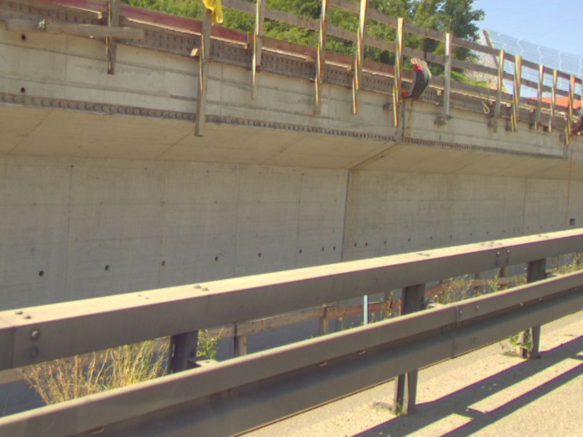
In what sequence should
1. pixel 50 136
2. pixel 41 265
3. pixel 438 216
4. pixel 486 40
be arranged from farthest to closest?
pixel 438 216 → pixel 486 40 → pixel 41 265 → pixel 50 136

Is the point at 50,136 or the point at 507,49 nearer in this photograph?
the point at 50,136

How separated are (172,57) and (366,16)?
4.43 meters

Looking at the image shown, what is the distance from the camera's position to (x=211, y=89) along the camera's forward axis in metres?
9.47

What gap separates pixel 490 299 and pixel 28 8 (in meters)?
9.57

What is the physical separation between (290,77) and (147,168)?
2.67 meters

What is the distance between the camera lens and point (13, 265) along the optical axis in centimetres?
830

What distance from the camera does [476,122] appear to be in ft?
54.0

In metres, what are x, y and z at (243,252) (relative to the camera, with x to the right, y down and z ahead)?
(-0.84, 0.56, 11.92)

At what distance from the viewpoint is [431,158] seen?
16.1m

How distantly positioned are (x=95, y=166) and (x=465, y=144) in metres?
9.47

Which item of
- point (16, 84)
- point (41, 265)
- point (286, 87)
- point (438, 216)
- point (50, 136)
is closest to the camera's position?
point (16, 84)

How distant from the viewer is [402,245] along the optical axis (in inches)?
644

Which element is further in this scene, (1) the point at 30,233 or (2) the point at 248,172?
(2) the point at 248,172

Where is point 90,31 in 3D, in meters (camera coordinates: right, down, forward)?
(-2.25, -2.04, 7.44)

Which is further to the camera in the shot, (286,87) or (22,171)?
(286,87)

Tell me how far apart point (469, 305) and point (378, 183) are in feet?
19.0

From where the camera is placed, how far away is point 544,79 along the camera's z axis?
19.2 m

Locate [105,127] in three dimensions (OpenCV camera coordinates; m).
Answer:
(-2.35, -1.10, 8.45)

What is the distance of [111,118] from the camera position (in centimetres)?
828

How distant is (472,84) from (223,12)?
831cm

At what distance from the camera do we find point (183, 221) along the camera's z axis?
10.7 metres

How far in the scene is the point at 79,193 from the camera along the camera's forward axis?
29.6 feet
